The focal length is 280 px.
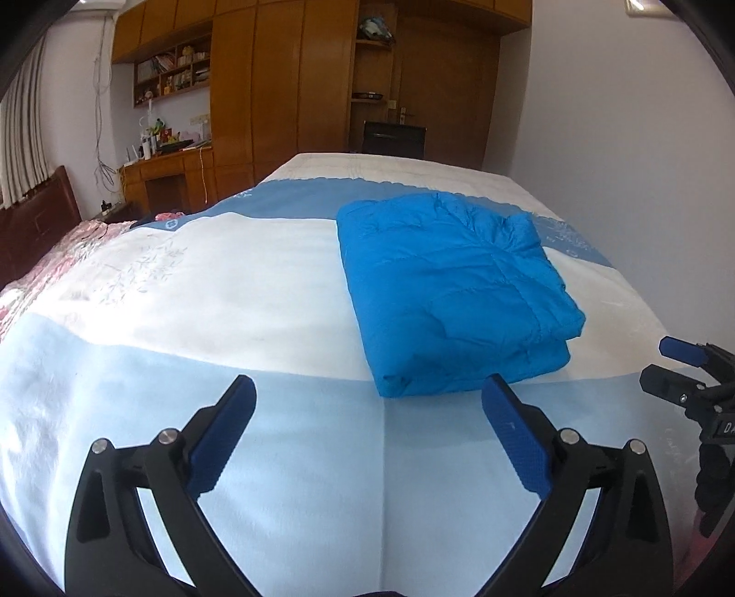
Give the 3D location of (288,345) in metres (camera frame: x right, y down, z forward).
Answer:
(-0.072, 0.039, 0.247)

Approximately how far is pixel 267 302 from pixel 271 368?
93 mm

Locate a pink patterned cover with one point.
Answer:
[42, 271]

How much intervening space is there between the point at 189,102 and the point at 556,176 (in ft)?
10.775

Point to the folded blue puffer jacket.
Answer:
(455, 294)

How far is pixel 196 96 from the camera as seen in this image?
73.57 inches

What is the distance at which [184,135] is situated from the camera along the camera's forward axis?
83.73 inches

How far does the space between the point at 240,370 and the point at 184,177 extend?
2.592 metres

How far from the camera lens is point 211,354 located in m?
0.231

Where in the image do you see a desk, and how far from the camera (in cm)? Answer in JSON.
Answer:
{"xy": [175, 170], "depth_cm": 185.9}

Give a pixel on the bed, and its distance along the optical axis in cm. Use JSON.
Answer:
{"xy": [193, 294], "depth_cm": 30.0}

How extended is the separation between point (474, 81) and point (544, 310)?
2.990 m

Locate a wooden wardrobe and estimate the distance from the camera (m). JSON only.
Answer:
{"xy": [280, 82], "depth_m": 1.550}

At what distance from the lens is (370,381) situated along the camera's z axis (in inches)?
8.89

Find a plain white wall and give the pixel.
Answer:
(611, 115)

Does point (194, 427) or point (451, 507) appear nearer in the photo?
point (194, 427)

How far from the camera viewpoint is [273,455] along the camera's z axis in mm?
165

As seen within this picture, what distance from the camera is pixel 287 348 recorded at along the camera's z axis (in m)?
0.244

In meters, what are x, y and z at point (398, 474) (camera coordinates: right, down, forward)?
(0.021, 0.116, 0.163)

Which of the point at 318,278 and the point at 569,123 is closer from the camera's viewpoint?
the point at 318,278

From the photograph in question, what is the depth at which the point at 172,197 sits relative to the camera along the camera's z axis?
6.756 ft

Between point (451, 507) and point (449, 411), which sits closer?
point (451, 507)

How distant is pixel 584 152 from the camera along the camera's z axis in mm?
1033
